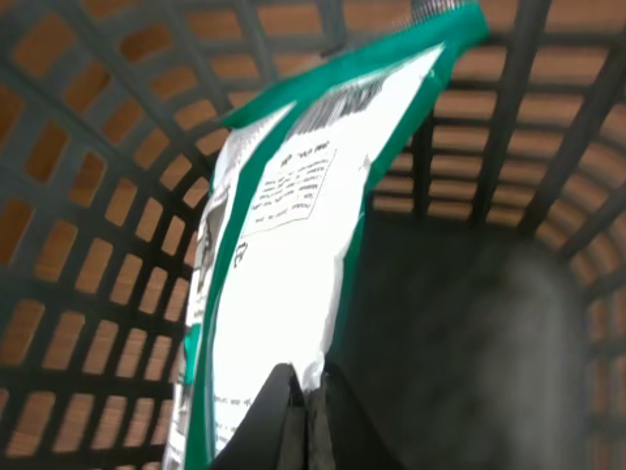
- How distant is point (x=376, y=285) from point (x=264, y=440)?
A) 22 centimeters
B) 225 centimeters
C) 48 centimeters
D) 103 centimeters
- A
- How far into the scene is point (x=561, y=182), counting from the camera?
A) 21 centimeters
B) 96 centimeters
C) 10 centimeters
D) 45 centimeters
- A
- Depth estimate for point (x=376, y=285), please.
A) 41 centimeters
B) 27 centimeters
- B
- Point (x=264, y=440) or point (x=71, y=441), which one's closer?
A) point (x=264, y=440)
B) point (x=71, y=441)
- A
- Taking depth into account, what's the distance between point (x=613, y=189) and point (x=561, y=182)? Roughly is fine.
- 3 centimeters.
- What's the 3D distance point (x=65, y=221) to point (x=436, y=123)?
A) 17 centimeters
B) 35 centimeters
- A
